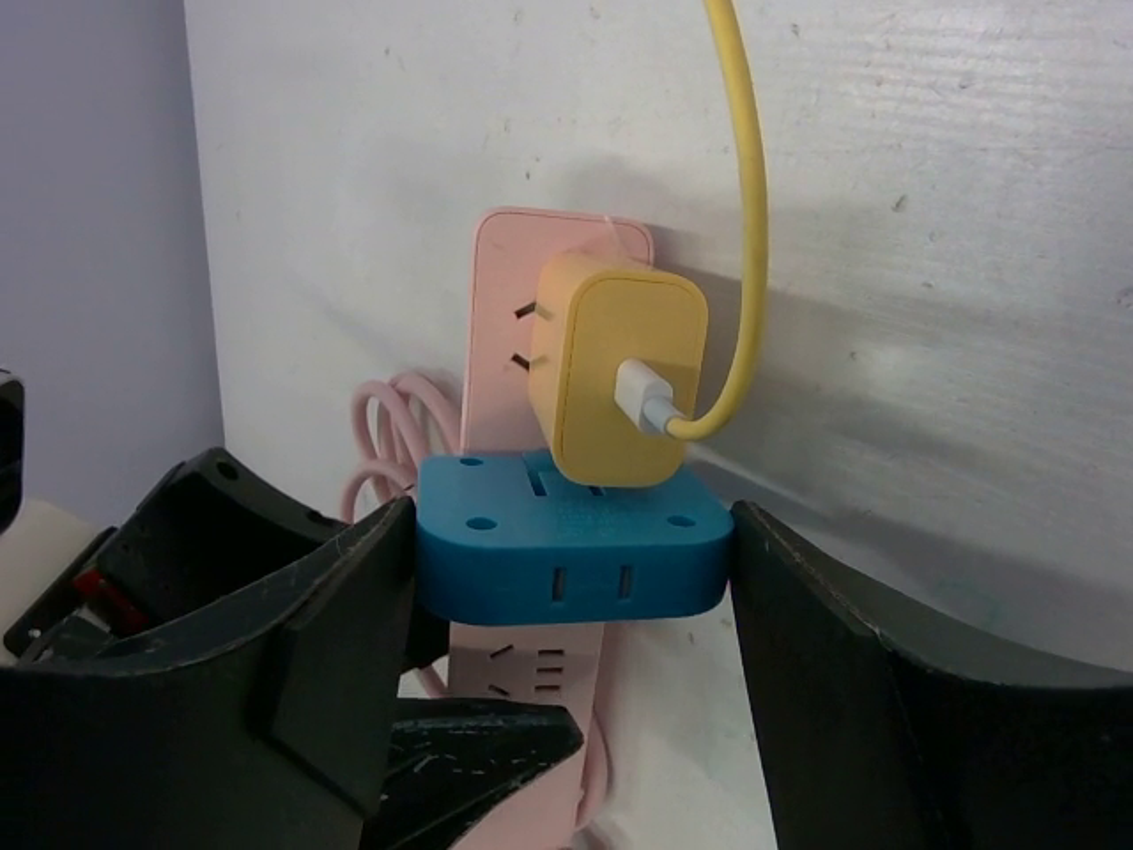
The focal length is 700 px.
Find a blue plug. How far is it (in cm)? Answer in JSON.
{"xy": [521, 548], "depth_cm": 12.3}
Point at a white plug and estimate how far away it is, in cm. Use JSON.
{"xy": [643, 394], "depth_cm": 12.5}
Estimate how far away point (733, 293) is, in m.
0.167
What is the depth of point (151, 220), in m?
0.511
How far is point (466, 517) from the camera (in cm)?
13.3
